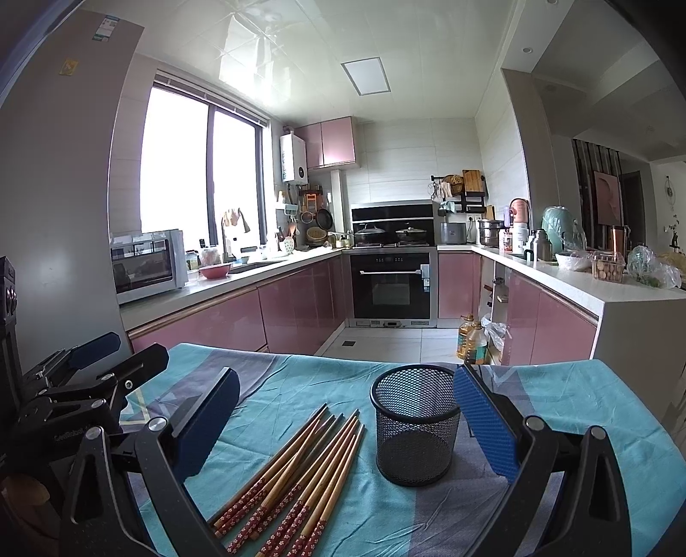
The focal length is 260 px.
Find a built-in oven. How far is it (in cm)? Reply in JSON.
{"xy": [394, 283], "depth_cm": 246.5}
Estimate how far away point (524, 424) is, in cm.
6.3
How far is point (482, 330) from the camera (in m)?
1.634
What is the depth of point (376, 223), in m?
2.699
